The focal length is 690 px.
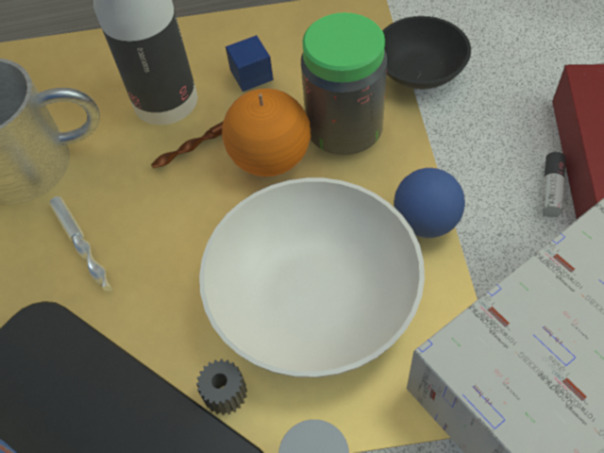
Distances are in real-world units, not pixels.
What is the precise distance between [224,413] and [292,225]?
0.454 feet

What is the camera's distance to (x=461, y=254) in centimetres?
48.2

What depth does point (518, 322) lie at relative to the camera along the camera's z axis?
1.261 feet

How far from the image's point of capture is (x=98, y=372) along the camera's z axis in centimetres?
44.2

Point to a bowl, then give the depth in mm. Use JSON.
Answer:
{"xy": [311, 277], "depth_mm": 475}

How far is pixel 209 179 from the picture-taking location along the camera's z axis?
531 millimetres

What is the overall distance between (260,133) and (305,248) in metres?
0.087

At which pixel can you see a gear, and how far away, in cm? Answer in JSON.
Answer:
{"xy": [219, 379], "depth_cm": 43.1}

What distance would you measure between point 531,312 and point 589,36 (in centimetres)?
31.6

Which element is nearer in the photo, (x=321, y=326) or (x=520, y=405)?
(x=520, y=405)

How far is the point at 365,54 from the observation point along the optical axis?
46.0cm

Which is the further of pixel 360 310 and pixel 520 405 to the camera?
pixel 360 310

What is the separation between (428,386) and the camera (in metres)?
0.393

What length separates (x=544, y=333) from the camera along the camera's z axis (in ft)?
1.246

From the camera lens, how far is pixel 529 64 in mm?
577

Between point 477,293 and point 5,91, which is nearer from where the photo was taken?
point 477,293

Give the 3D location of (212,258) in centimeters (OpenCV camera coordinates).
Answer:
(-5.9, 2.1, 45.6)

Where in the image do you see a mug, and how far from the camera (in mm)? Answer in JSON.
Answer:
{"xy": [35, 135], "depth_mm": 496}

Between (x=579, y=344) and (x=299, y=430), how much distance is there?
163mm

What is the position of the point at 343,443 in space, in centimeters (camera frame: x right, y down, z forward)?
(2.3, 12.2, 38.8)
